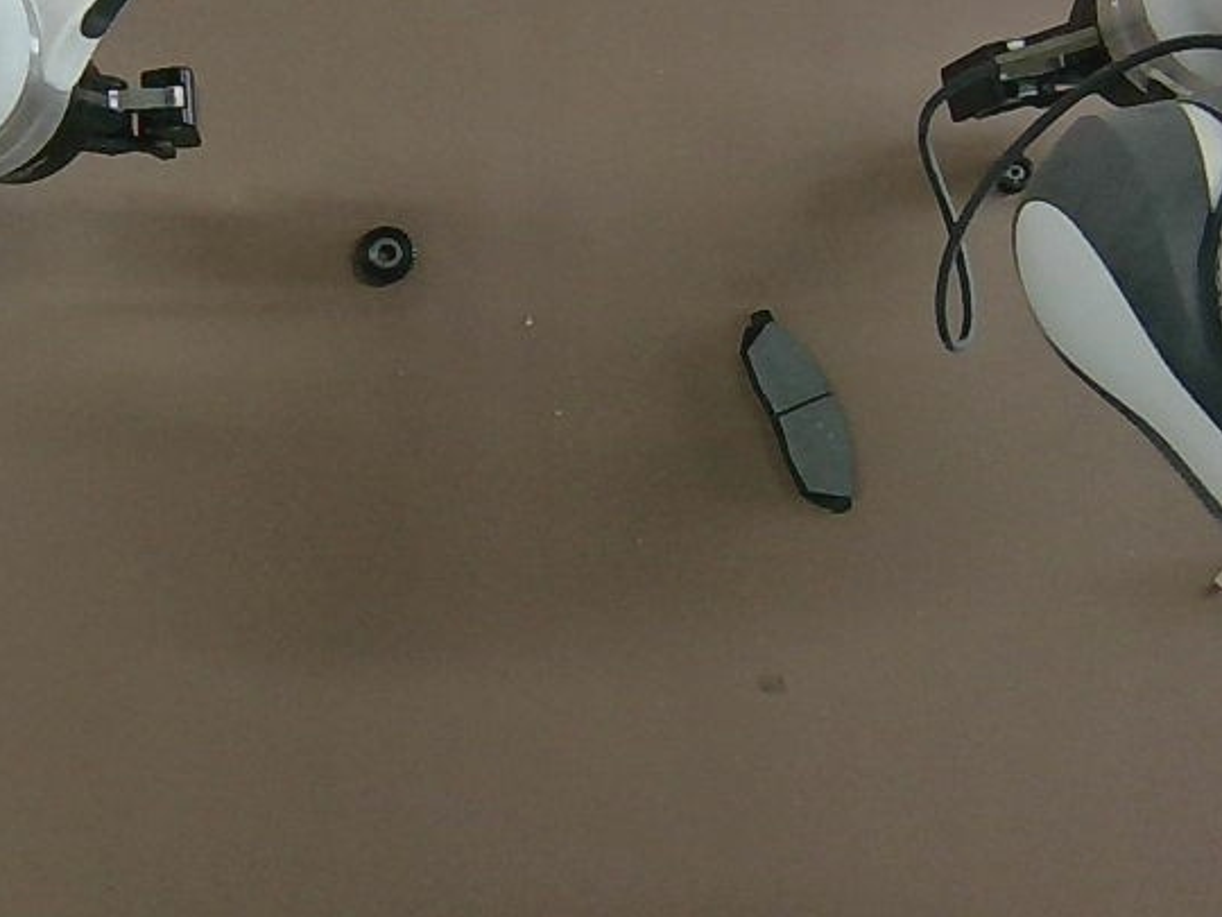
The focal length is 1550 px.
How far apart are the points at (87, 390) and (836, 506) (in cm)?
42.1
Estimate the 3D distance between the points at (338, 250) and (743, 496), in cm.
26.6
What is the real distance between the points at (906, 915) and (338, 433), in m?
0.401
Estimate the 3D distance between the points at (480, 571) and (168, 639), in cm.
17.5
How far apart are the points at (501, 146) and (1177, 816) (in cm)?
52.1
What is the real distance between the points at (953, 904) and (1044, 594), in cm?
17.3
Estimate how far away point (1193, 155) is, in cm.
50.5
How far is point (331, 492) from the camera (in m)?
0.858
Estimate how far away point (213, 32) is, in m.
0.894
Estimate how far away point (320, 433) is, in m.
0.862
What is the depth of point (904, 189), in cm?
88.5
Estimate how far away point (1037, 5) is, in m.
0.901
